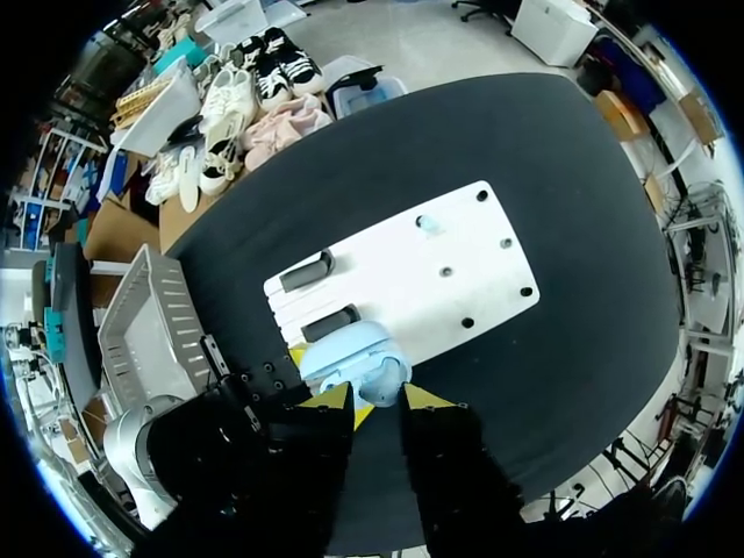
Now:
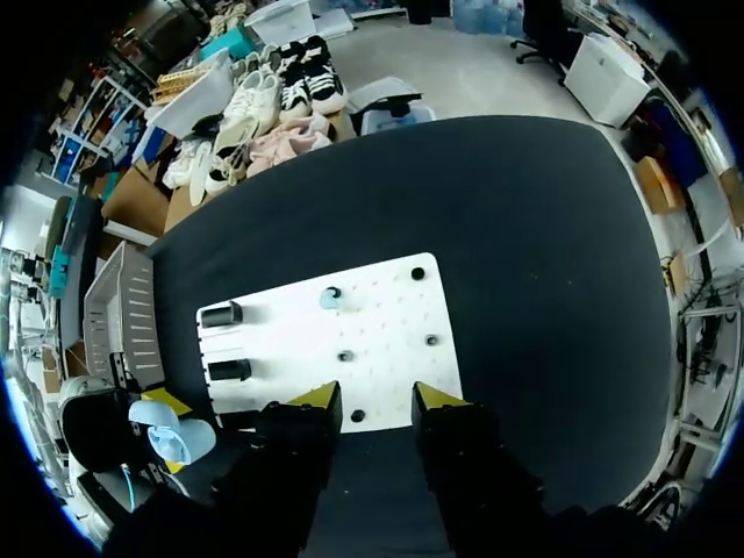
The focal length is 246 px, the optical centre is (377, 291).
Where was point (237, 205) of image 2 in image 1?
[280, 174]
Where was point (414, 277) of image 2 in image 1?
[479, 199]
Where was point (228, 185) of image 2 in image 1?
[226, 180]
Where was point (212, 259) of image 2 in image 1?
[266, 230]
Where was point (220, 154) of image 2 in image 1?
[213, 150]
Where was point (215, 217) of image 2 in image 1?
[256, 191]
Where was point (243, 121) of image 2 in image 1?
[227, 116]
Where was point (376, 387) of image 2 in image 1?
[475, 293]
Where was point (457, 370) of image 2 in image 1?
[528, 264]
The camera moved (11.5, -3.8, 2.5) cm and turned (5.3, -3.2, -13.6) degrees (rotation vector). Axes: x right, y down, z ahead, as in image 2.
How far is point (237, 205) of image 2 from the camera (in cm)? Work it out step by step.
Same point in image 1: (280, 174)
Lens distortion: too large to triangulate
Estimated depth ≈ 27.8 cm
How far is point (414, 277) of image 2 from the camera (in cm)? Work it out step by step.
Same point in image 1: (479, 199)
Lens distortion: too large to triangulate
Estimated depth ≈ 21.8 cm
